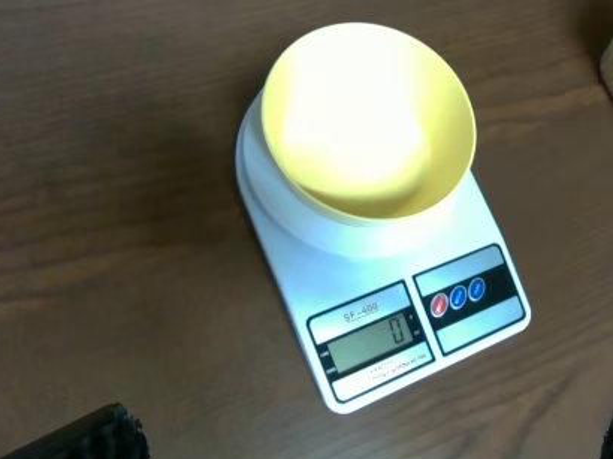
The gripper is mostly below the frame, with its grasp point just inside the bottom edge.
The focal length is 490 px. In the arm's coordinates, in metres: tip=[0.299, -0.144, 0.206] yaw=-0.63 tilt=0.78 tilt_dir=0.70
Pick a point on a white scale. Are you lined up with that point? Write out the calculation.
White scale: pixel (405, 298)
Where the gripper would land if it went straight down: (294, 425)
Error right in the image: about 0.063 m
Error up in the image: about 0.077 m
Image right, in the arm's axes = (cos(yaw), sin(yaw)) = (cos(-0.63), sin(-0.63)) = (0.808, -0.589)
Image up, in the arm's axes = (-sin(yaw), cos(yaw)) = (0.589, 0.808)
Move = error right * image right + error up * image up = 0.063 * (0.808, -0.589) + 0.077 * (0.589, 0.808) = (0.096, 0.025) m
Goal = tip + move = (0.299, -0.144) + (0.096, 0.025) = (0.395, -0.119) m
Length of the move = sqrt(0.096^2 + 0.025^2) = 0.099 m
Lined up (within 0.02 m)? 0.099 >= 0.02, so no
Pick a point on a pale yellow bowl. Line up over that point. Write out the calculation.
Pale yellow bowl: pixel (365, 105)
Where the gripper would land if it went straight down: (294, 425)
Error right in the image: about 0.028 m
Error up in the image: about 0.192 m
Image right, in the arm's axes = (cos(yaw), sin(yaw)) = (cos(-0.63), sin(-0.63)) = (0.808, -0.589)
Image up, in the arm's axes = (-sin(yaw), cos(yaw)) = (0.589, 0.808)
Move = error right * image right + error up * image up = 0.028 * (0.808, -0.589) + 0.192 * (0.589, 0.808) = (0.136, 0.139) m
Goal = tip + move = (0.299, -0.144) + (0.136, 0.139) = (0.435, -0.005) m
Length of the move = sqrt(0.136^2 + 0.139^2) = 0.194 m
Lined up already (within 0.02 m)? 0.194 >= 0.02, so no
